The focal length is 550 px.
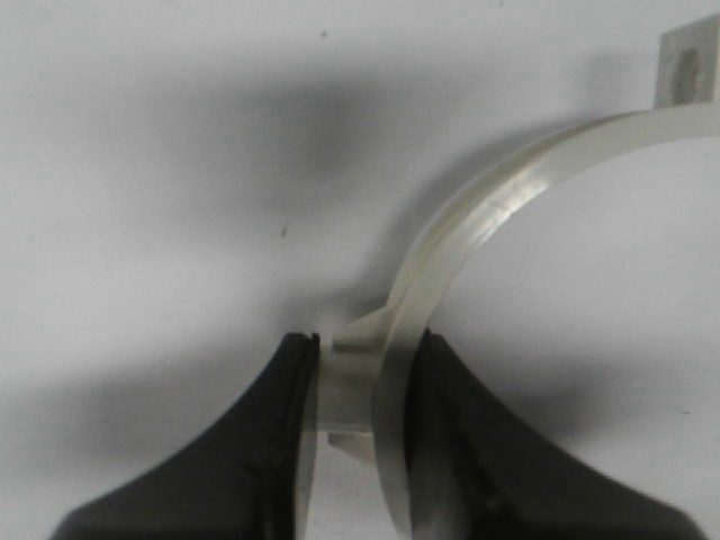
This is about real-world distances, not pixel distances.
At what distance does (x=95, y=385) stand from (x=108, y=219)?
3.9 centimetres

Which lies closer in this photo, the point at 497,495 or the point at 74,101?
the point at 497,495

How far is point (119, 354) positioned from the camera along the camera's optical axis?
130mm

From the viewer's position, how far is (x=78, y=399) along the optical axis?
13.0cm

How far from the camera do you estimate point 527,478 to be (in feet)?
0.22

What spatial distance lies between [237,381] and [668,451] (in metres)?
0.12

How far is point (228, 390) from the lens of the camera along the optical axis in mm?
135

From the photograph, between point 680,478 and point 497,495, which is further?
point 680,478

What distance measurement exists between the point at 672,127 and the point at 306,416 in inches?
3.53

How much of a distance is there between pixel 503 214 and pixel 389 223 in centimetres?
3.4

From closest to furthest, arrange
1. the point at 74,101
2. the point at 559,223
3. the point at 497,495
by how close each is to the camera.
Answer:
the point at 497,495 → the point at 74,101 → the point at 559,223

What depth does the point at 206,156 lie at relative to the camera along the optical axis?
0.13 metres

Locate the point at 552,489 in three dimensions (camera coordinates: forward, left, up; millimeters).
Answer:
(66, -23, -29)

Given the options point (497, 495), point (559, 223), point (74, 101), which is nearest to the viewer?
point (497, 495)

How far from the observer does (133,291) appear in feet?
0.42

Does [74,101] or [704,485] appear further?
[704,485]

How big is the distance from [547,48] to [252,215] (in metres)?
0.08

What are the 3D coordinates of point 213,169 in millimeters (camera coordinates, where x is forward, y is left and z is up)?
(128, 34, 18)

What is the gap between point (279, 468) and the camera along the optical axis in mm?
70

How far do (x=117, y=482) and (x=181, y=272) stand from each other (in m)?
0.05

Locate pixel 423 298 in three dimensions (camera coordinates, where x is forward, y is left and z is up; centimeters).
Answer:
(11.2, -1.3, -1.1)

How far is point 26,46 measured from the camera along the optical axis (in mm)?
119

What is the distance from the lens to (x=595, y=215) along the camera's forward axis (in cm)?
14.5
